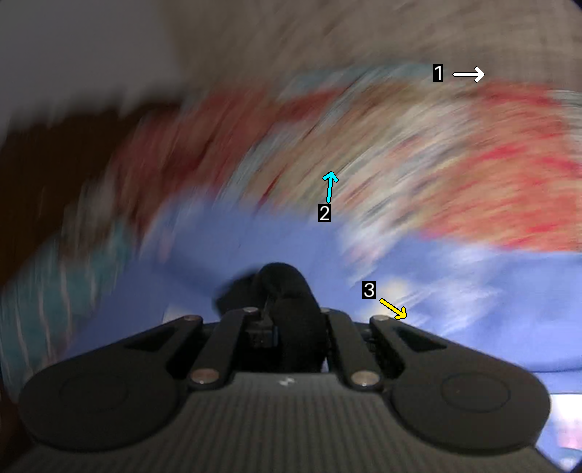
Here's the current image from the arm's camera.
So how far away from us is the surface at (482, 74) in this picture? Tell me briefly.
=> That's 46.0 centimetres.
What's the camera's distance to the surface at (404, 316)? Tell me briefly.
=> The camera is 28.9 centimetres from the surface at (404, 316).
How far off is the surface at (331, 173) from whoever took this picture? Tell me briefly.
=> I'd say 45.5 centimetres.
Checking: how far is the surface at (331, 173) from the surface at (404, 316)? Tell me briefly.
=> Around 26.8 centimetres, point to point.
